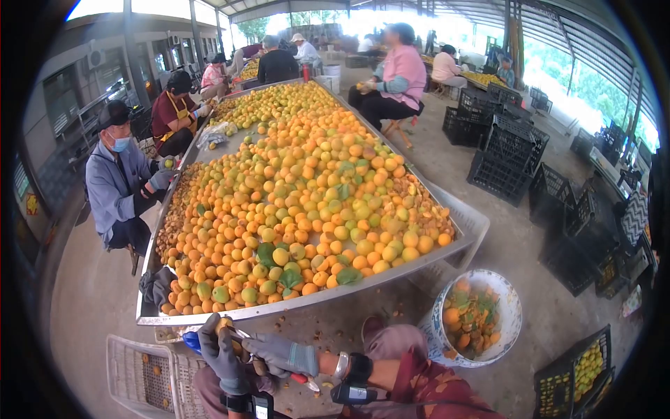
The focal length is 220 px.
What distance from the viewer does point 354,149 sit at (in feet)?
2.427

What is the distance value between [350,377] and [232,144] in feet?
4.182

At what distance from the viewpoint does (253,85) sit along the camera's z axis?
223.5 cm

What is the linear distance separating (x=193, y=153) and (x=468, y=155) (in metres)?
2.116

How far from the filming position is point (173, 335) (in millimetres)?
674

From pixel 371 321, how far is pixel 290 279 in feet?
1.550

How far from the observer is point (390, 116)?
151.7 centimetres

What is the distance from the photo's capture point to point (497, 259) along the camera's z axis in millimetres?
943

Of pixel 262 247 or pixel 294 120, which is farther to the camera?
pixel 294 120

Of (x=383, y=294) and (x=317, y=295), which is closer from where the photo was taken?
(x=317, y=295)

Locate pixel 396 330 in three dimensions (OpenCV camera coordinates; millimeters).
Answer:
(120, 268, 379)

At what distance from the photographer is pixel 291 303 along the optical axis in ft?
1.437

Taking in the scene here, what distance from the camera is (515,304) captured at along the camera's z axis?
456 mm

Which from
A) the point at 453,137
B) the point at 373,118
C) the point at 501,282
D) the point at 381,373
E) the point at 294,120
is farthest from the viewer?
the point at 453,137

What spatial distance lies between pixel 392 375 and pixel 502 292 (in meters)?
0.546

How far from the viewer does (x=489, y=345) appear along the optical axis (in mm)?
459

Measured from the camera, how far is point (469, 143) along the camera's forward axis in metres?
1.723

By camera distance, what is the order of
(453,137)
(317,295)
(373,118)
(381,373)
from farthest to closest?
(453,137) > (373,118) > (317,295) > (381,373)

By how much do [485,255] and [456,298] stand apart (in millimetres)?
642

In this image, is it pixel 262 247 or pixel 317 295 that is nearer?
pixel 317 295

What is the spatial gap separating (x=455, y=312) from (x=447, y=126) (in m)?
1.959

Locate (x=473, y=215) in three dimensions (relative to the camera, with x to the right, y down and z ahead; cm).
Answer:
(62.8, 6.2, 85.8)

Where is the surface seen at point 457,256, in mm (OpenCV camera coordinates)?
(613, 283, 959)
